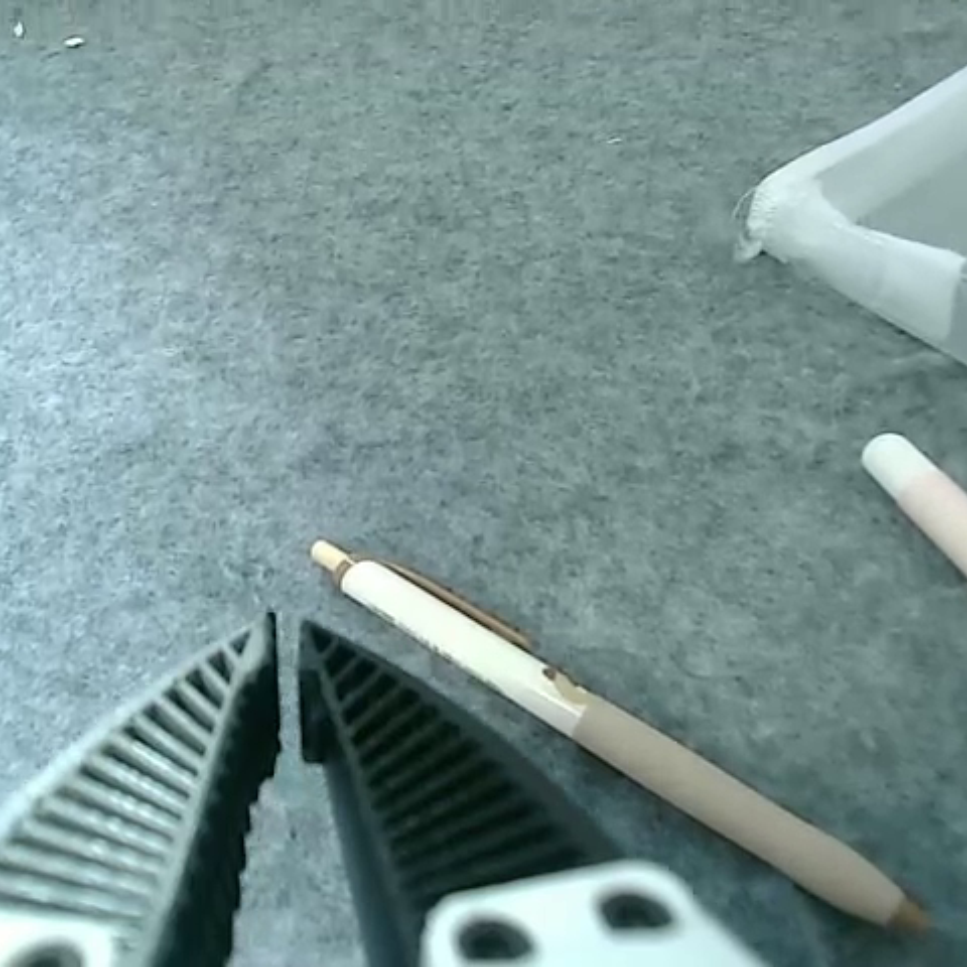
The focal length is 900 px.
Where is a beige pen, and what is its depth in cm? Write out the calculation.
Location: (593, 728)
Edges: (318, 542), (915, 924)
Size in pixels = √((915 - 318)² + (924 - 542)²) = 709 px
Real size ≈ 13.2 cm
Distance = focal length × real size / size in pixels = 900 × 13.2 / 709 = 16.8 cm
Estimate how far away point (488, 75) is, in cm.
29.7
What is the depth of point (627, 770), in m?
0.169
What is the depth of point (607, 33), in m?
0.294
